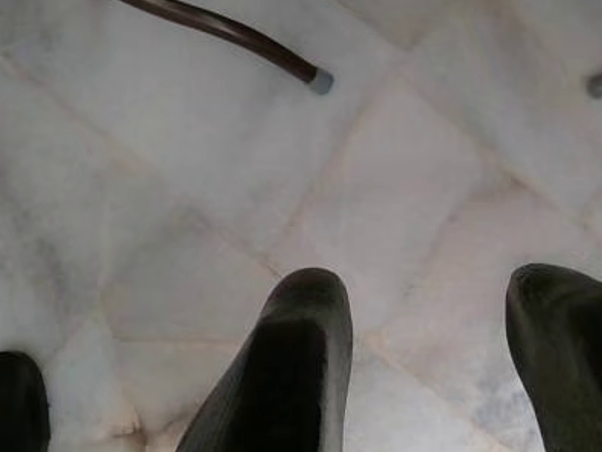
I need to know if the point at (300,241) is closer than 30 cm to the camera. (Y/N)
N
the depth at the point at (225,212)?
70.1 cm
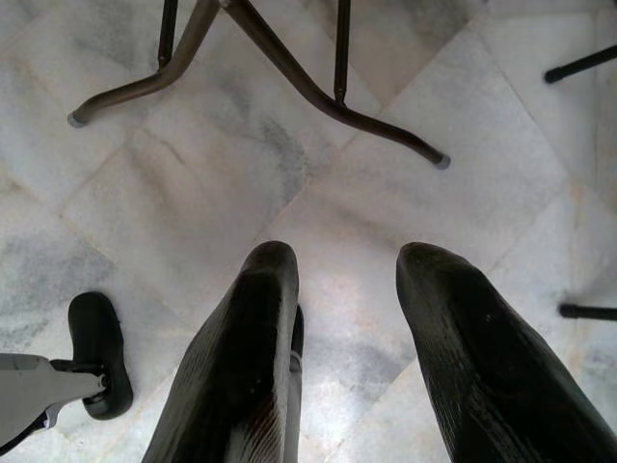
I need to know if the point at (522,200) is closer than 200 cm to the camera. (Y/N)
Y
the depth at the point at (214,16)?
39.9 cm
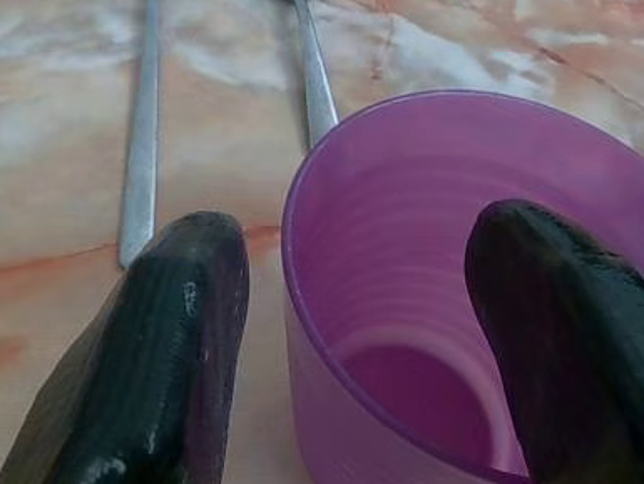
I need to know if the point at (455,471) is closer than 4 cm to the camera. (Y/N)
N
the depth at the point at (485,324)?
10.2 cm
